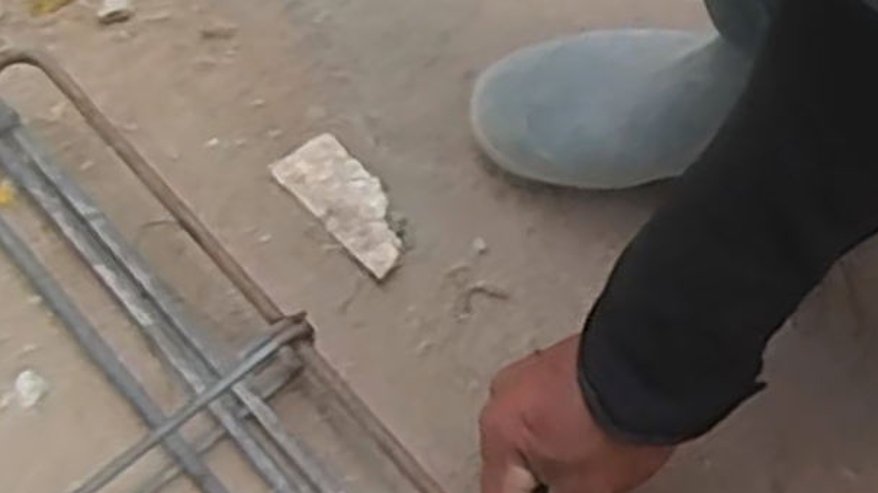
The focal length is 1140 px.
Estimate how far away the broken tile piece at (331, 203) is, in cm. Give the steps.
Edge pixels: (284, 156), (396, 267)
Physical span ~ 8.9 cm
Span in the image = sqrt((396 - 284)**2 + (267 - 156)**2) = 158 px
Distance = focal length * physical span / span in the image = 1140 * 8.9 / 158 = 64.2 cm
